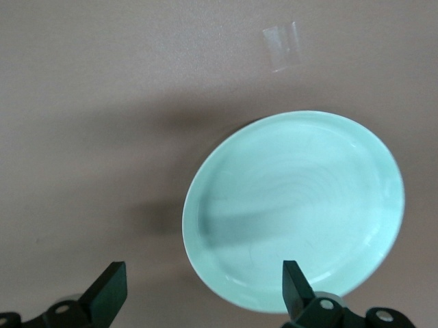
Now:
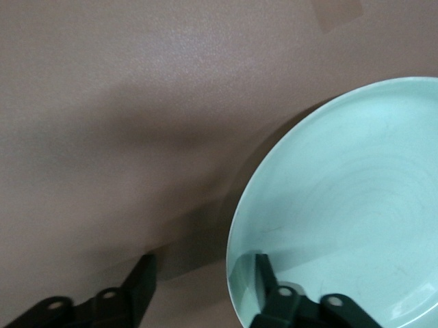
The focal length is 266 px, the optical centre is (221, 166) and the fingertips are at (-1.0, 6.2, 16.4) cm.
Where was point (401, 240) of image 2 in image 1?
[311, 222]
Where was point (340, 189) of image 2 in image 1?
[272, 178]
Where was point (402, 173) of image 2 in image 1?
[316, 175]
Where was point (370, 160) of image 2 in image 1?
[295, 162]
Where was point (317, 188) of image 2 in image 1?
[256, 174]
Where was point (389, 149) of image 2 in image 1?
[309, 156]
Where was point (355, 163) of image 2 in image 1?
[284, 162]
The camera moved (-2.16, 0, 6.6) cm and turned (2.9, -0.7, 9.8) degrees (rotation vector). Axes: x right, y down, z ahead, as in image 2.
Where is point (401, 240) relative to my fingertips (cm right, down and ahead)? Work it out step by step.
In image 1: (311, 222)
Lens distortion: small
Corrected for the turn = (311, 222) rotated by (-2.9, 0.7, -9.8) degrees = (325, 220)
Parallax in x = 325 - 401 = -76 px
Pixels from centre = 325 - 221 = 104 px
Depth = (focal length * move right - pixels from centre * move ahead) / parallax = (266 * (-2.16) - 104 * 6.6) / (-76) = (-574.56 - 686.4) / (-76) = -1260.96 / (-76) = 16.6 cm
Right of the camera: about 11.4 cm
Down from the camera: about 4.6 cm
Offset = (right, down, depth) - fingertips = (11.4, 4.6, 16.6) - (-1.0, 6.2, 16.4) = (12.4, -1.6, 0.2) cm
Between the fingers? no
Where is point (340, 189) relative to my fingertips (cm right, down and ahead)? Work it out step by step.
In image 1: (272, 178)
Lens distortion: small
Corrected for the turn = (272, 178) rotated by (-2.9, 0.7, -9.8) degrees = (278, 182)
Parallax in x = 278 - 340 = -62 px
Pixels from centre = 278 - 221 = 57 px
Depth = (focal length * move right - pixels from centre * move ahead) / parallax = (266 * (-2.16) - 57 * 6.6) / (-62) = (-574.56 - 376.2) / (-62) = -950.76 / (-62) = 15.3 cm
Right of the camera = (x - centre x) * depth / focal length = (340 - 221) * 15.3 / 266 = 6.8 cm
Down from the camera = (y - centre y) * depth / focal length = (189 - 166) * 15.3 / 266 = 1.3 cm
Offset = (right, down, depth) - fingertips = (6.8, 1.3, 15.3) - (-1.0, 6.2, 16.4) = (7.8, -4.9, -1.1) cm
Between the fingers? no
